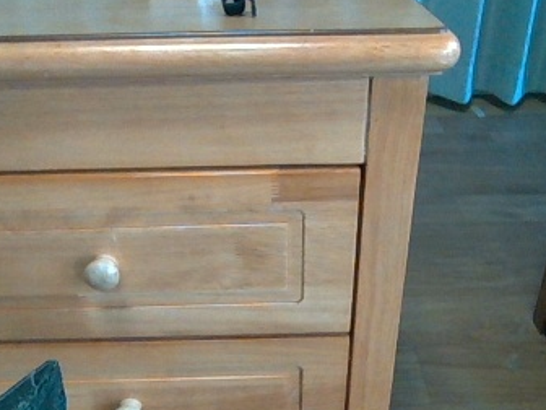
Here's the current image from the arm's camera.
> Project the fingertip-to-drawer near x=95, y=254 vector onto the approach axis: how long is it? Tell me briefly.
325mm more.
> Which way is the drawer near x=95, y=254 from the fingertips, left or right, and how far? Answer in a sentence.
It's 134mm to the left.
